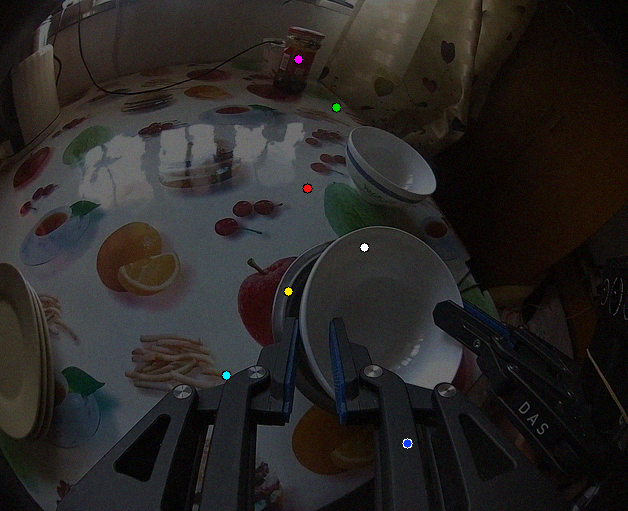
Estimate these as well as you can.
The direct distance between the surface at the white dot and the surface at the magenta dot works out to fifteen inches.
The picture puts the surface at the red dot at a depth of ten inches.
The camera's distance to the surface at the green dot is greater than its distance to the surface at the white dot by ten inches.
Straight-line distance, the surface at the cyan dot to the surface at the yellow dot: three inches.
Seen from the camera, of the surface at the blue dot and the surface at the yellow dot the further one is the surface at the yellow dot.
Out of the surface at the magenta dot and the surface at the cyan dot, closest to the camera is the surface at the cyan dot.
